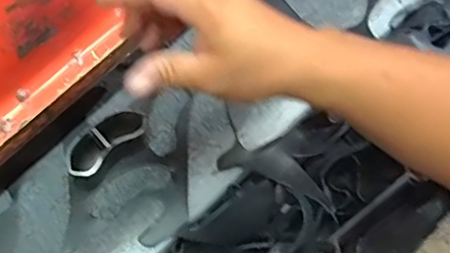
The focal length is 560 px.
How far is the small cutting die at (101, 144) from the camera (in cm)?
47.9
